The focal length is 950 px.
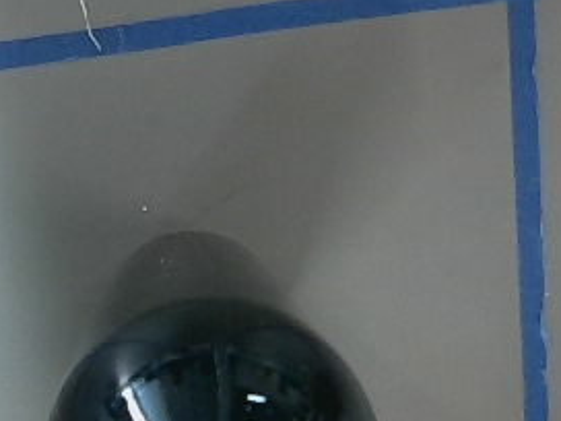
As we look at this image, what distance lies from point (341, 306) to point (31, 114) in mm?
137

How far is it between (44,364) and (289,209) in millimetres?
110

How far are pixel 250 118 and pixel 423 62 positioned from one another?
65 mm

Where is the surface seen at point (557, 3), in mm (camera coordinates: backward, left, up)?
(-358, -98, 74)

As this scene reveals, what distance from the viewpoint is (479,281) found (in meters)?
0.38

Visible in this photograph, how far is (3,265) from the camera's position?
1.129ft

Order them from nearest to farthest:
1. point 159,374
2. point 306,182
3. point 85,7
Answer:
point 159,374 → point 85,7 → point 306,182

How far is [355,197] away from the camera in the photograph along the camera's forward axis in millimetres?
361

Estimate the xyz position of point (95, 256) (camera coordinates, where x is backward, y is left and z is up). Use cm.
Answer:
(-34.9, 6.8, -1.7)

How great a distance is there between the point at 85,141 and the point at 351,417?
17.7 centimetres

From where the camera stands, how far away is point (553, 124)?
0.37 metres

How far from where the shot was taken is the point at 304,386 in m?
0.19

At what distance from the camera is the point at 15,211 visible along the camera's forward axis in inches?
13.41

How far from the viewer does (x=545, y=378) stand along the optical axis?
39.0cm

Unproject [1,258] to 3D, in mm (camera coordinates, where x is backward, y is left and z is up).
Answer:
(-343, 103, -18)

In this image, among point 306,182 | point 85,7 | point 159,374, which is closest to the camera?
point 159,374

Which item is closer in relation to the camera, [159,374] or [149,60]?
[159,374]

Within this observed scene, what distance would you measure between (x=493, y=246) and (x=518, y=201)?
19mm

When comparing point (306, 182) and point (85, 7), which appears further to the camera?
point (306, 182)

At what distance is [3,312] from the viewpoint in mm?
348

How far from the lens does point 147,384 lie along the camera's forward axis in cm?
18.7

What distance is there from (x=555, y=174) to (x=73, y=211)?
0.18 meters
